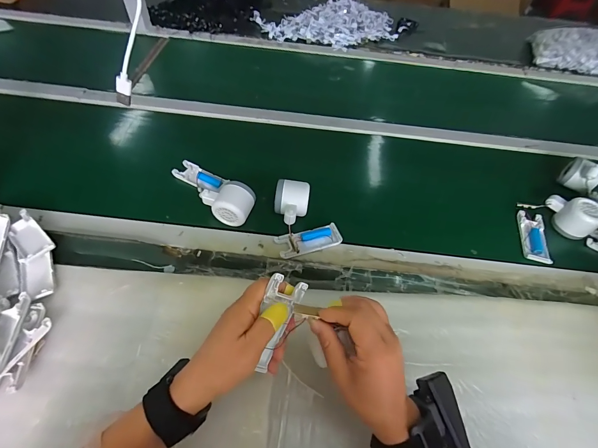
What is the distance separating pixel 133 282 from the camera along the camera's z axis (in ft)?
1.400

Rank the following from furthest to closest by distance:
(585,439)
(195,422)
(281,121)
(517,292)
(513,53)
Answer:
(513,53) → (281,121) → (517,292) → (585,439) → (195,422)

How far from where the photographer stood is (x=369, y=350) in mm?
266

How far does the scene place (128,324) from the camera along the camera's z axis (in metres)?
0.400

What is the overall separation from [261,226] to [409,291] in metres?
0.257

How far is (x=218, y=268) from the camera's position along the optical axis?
47.3 centimetres

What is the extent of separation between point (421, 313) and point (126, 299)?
40.8 cm

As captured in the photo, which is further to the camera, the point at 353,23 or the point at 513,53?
the point at 513,53

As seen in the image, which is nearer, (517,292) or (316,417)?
(316,417)

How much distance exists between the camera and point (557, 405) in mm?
381

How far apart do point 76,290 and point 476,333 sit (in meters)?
0.555

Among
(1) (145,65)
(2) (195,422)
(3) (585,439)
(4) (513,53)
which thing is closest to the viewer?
(2) (195,422)

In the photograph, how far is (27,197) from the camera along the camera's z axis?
1.724 ft

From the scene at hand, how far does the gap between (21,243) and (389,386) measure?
53.3 centimetres

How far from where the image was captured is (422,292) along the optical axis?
18.36 inches

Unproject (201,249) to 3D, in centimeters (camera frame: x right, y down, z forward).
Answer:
(-15.3, 4.0, 49.0)

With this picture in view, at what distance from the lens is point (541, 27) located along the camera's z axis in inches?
39.08

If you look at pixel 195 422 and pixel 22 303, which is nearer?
pixel 195 422

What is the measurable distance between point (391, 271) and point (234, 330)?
11.27 inches

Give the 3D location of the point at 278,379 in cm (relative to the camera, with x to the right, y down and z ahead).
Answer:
(-2.6, 19.2, 38.2)

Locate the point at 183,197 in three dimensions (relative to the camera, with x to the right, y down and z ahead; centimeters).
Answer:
(-24.3, -5.6, 65.5)

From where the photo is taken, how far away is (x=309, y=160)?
657 millimetres

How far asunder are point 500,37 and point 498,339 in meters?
1.111
